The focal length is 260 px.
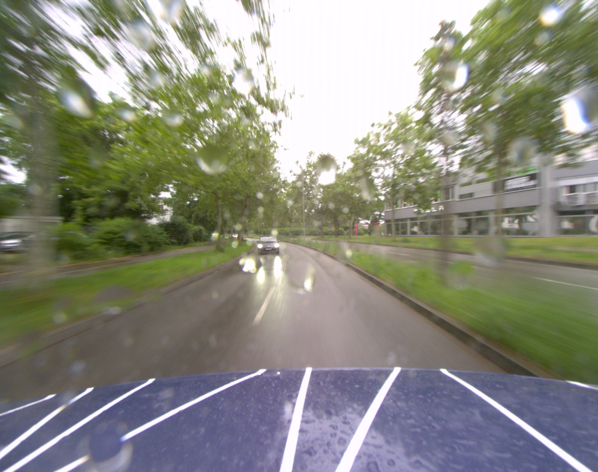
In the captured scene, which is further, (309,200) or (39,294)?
(309,200)

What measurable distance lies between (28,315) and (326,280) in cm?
744

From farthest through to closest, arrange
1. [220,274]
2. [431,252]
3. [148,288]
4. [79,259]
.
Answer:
[431,252]
[79,259]
[220,274]
[148,288]

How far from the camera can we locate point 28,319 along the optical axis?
540 centimetres

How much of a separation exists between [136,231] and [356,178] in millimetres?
22561

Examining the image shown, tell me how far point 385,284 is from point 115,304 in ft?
22.4

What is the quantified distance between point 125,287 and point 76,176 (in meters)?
6.05

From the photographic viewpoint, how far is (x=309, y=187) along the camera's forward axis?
179ft

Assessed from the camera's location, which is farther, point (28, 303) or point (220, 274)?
point (220, 274)

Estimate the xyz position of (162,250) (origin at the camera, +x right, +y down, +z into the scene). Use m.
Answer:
(-13.07, 1.37, 25.87)

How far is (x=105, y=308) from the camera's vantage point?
230 inches

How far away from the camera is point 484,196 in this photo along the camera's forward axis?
28.9m

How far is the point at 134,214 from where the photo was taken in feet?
83.3

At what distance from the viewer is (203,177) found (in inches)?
673

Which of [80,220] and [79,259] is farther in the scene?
[80,220]

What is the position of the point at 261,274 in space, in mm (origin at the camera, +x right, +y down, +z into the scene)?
(-1572, 1661, 11337)

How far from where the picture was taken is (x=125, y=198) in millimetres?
25817

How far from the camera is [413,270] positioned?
24.2 ft

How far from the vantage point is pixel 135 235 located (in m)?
20.8

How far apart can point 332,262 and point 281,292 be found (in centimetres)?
743

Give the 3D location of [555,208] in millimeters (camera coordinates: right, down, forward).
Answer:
(26210, -2829, 25665)

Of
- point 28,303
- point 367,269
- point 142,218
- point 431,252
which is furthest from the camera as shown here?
point 142,218

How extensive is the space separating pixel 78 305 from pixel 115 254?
13.8 m
